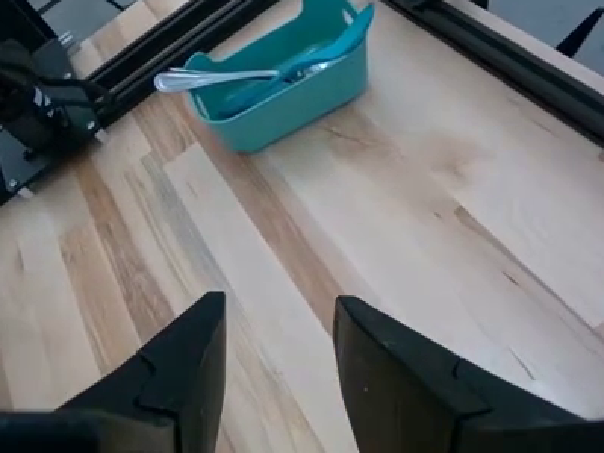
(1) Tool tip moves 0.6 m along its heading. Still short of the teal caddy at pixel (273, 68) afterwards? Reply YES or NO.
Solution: NO
